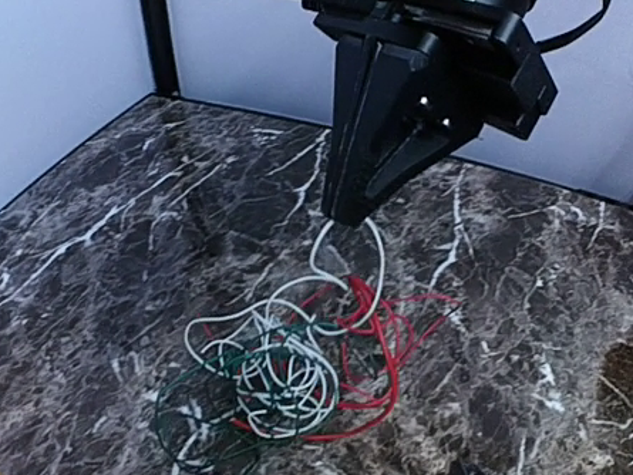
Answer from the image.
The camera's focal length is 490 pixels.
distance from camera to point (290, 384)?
About 34.0 centimeters
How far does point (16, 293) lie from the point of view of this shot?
About 41.0 centimeters
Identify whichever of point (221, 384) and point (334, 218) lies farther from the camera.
Point (221, 384)
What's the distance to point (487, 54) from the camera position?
About 16.3 centimeters
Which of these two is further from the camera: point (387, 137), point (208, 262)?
Point (208, 262)
